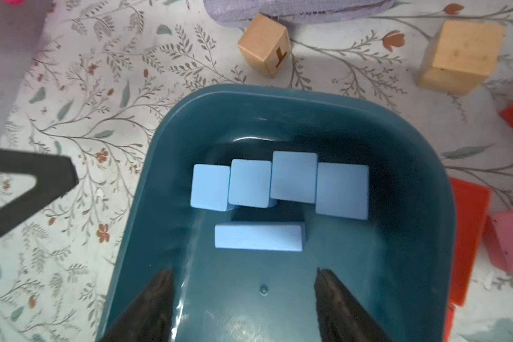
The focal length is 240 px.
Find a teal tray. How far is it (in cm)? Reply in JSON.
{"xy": [389, 254], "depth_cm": 14.8}
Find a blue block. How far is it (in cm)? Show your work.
Location: (251, 172)
Edges: (229, 182), (270, 184)
Apparent size = √((270 - 229)² + (184 - 182)²) = 41 px
Real size ≈ 2.9 cm
Depth = focal length × real size / apparent size = 240 × 2.9 / 41 = 17.0 cm
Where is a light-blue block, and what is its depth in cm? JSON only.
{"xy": [342, 194], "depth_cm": 14.5}
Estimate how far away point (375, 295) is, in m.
0.151
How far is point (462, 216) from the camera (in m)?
0.127
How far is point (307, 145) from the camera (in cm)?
18.5
